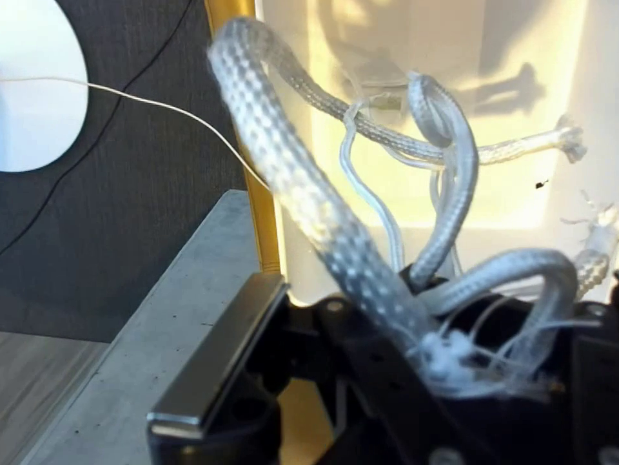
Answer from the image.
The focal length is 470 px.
Query: Find the difference in distance from the camera, the surface at (104, 227) versus the surface at (498, 167).
Result: approximately 1.01 m
Query: Can you see whether the surface at (29, 356) or the surface at (363, 359) is farther from the camera?
Result: the surface at (29, 356)
Query: Is the camera closer to the surface at (158, 341) than to the surface at (60, 124)? Return a boolean.
Result: true
Query: Give the depth of the surface at (9, 444) relative to the camera.
Result: approximately 1.38 m
Query: Say how far the surface at (104, 227) is from the surface at (29, 356).
Result: approximately 0.56 m
Query: How far do you reckon the surface at (9, 444) is from the surface at (498, 167)?
Result: approximately 1.51 m
Query: How far does the surface at (60, 124) sit from the surface at (158, 341)?
Result: approximately 0.90 m
